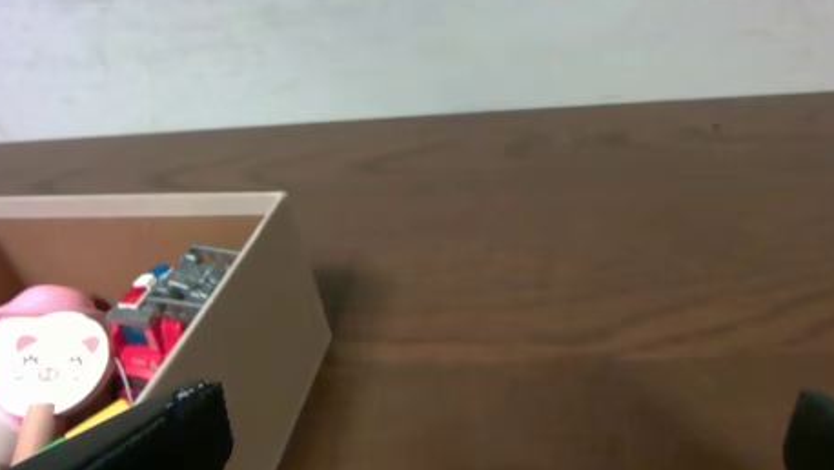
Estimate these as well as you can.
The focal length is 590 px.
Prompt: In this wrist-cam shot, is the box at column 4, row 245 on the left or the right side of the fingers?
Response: Left

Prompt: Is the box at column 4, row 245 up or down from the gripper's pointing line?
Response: Down

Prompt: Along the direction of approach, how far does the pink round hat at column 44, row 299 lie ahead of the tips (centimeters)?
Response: 18.1 centimeters

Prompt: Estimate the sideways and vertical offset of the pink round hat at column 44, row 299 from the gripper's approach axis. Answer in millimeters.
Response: 234 millimeters to the left / 92 millimeters down

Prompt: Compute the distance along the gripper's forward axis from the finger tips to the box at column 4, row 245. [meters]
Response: 0.212 meters

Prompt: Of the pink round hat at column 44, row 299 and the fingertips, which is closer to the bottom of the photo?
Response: The fingertips

